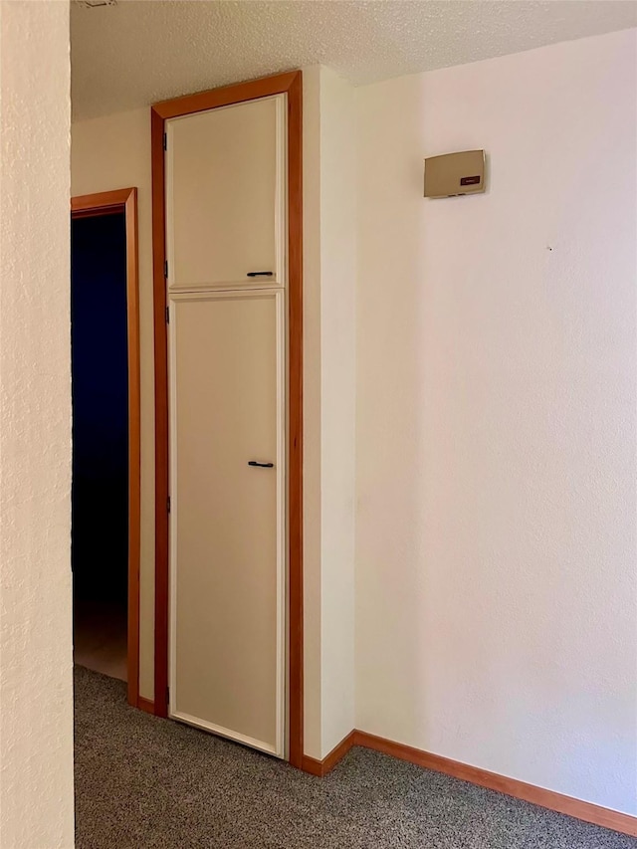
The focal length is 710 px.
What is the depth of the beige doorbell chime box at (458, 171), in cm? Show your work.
Edge pixels: (423, 173), (486, 173)
Physical size: about 19.6 cm
Size in pixels = 486 - 423 = 63 px
Depth = focal length * physical size / size in pixels = 710 * 19.6 / 63 = 220.9 cm
